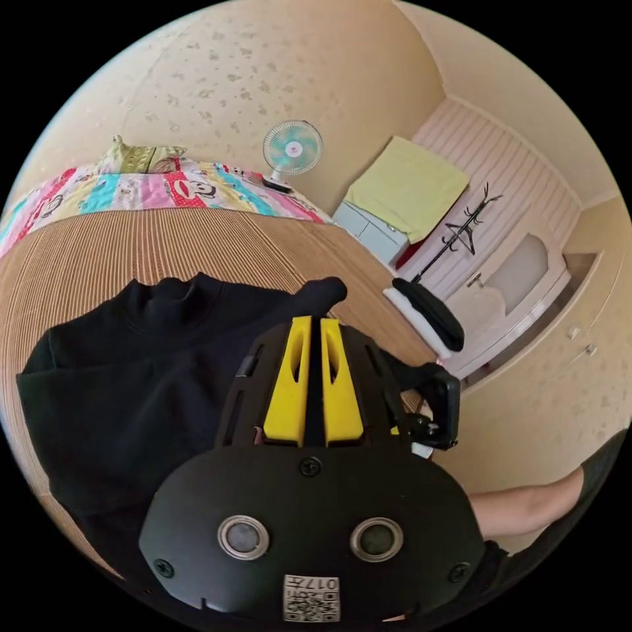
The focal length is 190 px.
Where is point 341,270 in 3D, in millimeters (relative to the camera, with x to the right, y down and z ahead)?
(87, -200, 689)

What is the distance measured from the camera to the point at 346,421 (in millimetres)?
65

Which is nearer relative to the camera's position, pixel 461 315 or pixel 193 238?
pixel 193 238

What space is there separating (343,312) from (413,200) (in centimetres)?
173.4

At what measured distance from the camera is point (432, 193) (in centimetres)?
136.5

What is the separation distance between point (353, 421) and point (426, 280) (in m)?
2.293

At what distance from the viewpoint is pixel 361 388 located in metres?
0.077

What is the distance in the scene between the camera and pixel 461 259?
5.302 ft

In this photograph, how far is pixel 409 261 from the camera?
199.4cm

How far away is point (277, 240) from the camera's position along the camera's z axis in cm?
59.9

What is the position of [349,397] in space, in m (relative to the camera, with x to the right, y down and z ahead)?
(0.013, 0.031, 0.074)

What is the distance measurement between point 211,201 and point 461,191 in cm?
212.9

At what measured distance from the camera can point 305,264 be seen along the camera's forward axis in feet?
1.923

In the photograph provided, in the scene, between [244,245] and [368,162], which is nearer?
[244,245]

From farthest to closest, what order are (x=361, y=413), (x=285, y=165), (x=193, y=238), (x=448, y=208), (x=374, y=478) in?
(x=448, y=208) → (x=285, y=165) → (x=193, y=238) → (x=361, y=413) → (x=374, y=478)

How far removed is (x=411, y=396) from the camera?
41.8 centimetres

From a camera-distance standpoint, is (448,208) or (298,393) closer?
(298,393)

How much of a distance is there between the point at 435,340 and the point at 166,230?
95.8 centimetres

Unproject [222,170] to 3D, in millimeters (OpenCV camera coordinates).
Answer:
(-602, -960, 842)

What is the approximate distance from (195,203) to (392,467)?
812mm

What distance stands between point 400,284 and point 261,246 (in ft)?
1.796

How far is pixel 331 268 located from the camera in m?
0.654

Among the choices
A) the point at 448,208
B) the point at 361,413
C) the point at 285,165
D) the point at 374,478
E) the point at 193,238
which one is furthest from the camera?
the point at 448,208
